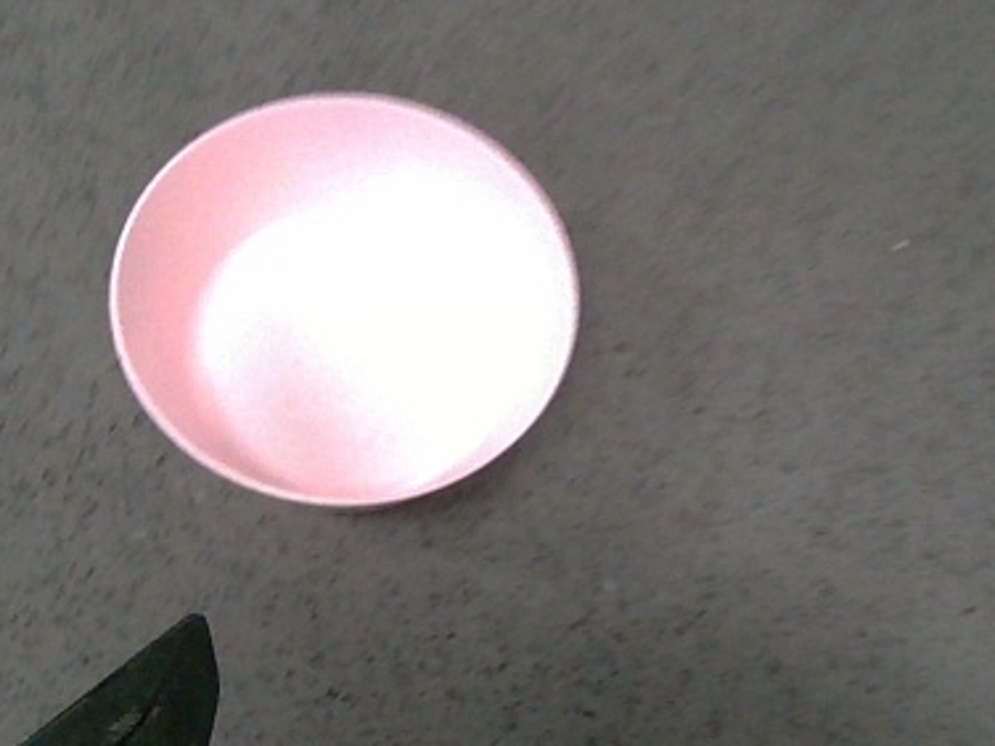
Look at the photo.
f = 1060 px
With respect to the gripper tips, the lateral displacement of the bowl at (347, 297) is 6.7 cm left.
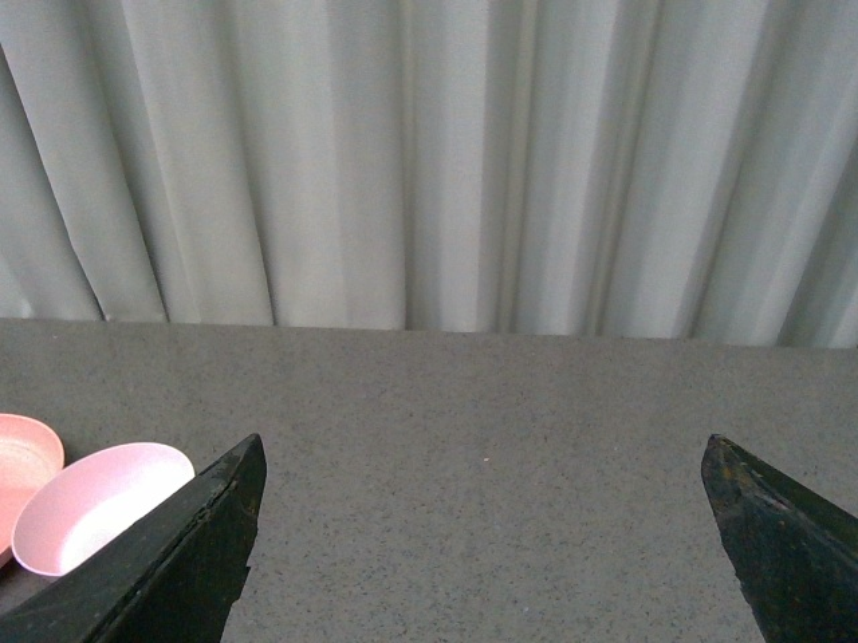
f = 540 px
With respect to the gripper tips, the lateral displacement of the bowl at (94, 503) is 28.2 cm left.
